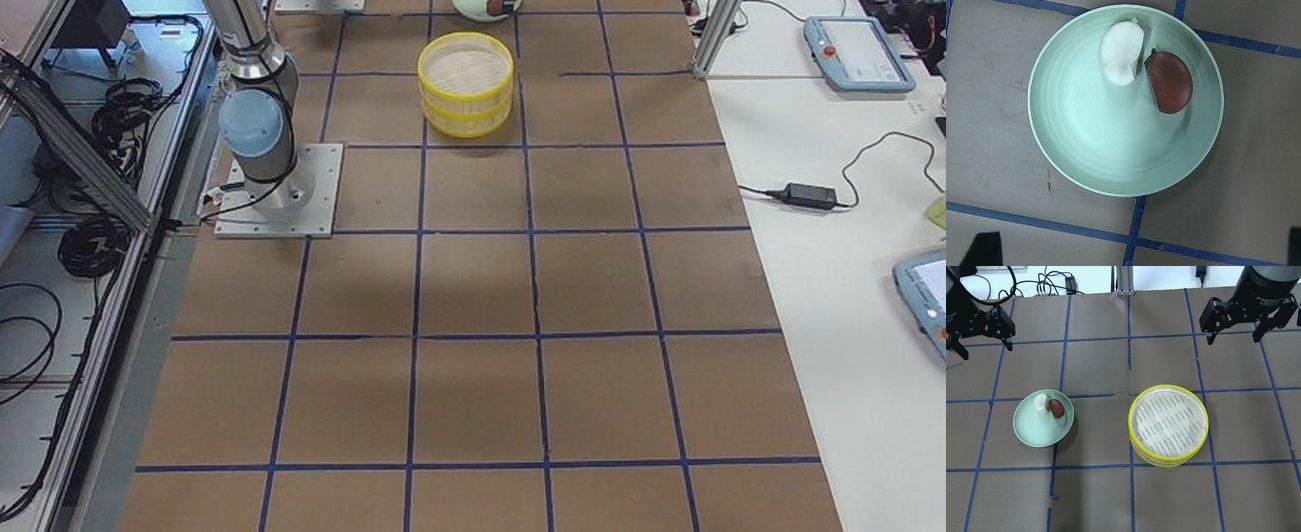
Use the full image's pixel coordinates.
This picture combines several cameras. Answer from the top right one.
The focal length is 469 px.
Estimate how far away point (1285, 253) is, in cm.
52.6
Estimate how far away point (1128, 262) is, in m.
0.53
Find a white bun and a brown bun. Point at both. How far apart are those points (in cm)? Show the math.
White bun: pixel (1122, 52), depth ≈ 45.8 cm
Brown bun: pixel (1171, 83), depth ≈ 45.9 cm
Offset across the image ≈ 5.6 cm
Depth offset = 45.9 − 45.8 = 0.1 cm
Distance = √(offset across the image² + depth offset²) = √(5.6² + 0.1²) = 5.6 cm
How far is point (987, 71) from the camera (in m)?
0.51
